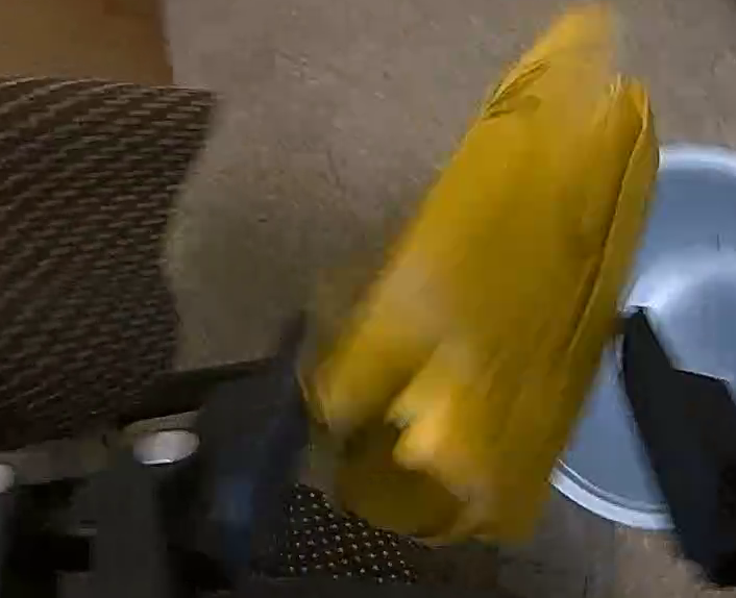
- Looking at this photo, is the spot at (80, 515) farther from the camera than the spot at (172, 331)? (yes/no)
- No.
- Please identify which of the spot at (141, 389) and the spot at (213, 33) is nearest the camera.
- Comparing how far the spot at (141, 389) and the spot at (213, 33) are from the camera, the nearer is the spot at (141, 389).
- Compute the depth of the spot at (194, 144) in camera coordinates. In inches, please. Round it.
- The scene depth at the spot at (194, 144) is 15 in.
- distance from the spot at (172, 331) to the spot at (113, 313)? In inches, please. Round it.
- distance from the spot at (172, 331) to the spot at (113, 313) is roughly 2 in
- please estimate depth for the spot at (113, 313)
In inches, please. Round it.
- In camera coordinates, the spot at (113, 313) has a depth of 13 in.
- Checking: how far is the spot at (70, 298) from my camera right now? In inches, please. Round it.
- In camera coordinates, the spot at (70, 298) has a depth of 12 in.
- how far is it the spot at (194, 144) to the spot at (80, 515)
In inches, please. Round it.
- Straight-line distance, the spot at (194, 144) to the spot at (80, 515): 13 in.
